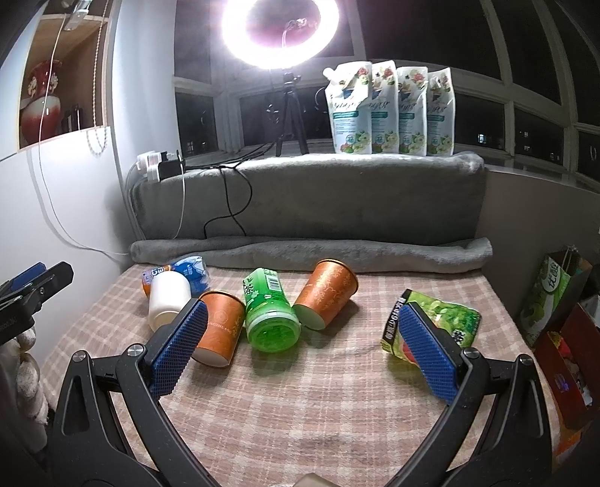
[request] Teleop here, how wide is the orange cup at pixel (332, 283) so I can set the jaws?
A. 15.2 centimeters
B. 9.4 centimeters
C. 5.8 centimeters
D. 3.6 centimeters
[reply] C.
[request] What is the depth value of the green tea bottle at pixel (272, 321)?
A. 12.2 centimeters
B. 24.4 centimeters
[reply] B.
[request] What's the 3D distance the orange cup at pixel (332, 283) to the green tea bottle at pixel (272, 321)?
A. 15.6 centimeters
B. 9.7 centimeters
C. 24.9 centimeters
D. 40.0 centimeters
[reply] B.
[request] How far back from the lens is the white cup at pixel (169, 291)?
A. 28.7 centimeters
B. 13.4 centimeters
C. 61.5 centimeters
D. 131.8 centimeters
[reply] A.
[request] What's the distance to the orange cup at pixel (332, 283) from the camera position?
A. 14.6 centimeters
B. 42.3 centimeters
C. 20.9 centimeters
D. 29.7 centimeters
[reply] D.
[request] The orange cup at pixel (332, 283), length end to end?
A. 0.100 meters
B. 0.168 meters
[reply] A.
